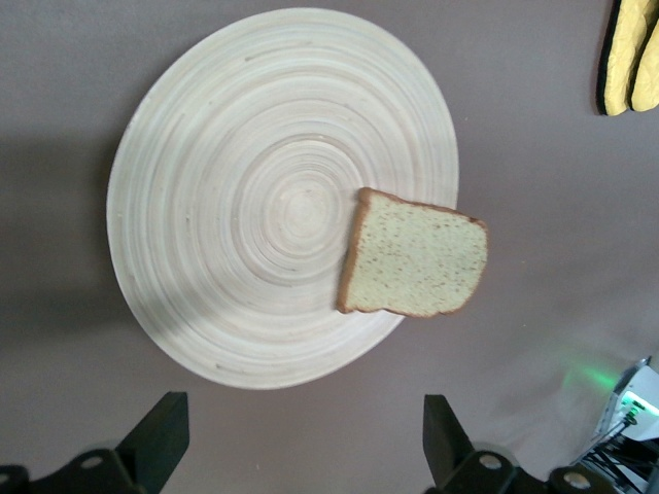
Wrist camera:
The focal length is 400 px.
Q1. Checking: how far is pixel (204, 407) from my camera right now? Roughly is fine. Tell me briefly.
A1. Somewhere near 14 inches.

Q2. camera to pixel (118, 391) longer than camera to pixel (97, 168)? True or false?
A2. true

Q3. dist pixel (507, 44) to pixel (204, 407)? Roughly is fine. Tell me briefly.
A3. Looks like 18 inches.

